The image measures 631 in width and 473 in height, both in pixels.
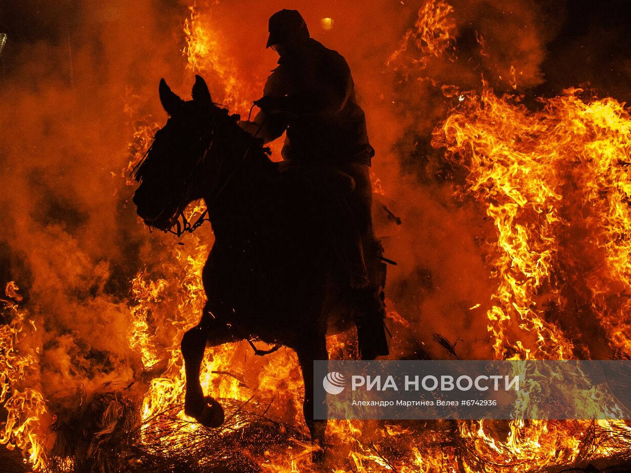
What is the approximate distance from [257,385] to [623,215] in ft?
19.3

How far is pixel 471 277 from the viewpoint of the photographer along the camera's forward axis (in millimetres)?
7655

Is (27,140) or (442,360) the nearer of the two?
(442,360)

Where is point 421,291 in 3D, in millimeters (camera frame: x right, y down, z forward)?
(1690, 872, 7718)

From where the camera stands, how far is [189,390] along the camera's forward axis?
407 cm

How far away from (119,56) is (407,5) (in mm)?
5172

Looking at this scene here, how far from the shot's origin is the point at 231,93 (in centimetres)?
827

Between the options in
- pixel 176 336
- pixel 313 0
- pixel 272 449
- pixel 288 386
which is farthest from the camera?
pixel 313 0

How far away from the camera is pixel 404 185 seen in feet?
27.9

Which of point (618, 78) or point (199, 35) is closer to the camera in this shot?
point (199, 35)

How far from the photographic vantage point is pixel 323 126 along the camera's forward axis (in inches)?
183

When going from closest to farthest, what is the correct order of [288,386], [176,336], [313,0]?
1. [288,386]
2. [176,336]
3. [313,0]

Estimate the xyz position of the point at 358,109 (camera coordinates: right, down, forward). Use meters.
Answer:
(0.43, -1.28, 4.87)

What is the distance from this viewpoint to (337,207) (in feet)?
13.2

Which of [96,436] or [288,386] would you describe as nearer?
[96,436]

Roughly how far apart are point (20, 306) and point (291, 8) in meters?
6.50

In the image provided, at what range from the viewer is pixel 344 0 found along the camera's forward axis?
841cm

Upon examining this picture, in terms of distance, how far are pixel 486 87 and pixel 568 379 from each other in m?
5.58

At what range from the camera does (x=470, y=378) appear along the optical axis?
611 cm

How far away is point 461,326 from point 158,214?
17.9ft

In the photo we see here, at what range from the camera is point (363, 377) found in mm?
5749

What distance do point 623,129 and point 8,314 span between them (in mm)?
8944

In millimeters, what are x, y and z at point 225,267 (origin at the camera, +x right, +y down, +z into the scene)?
(-733, 255, 3946)
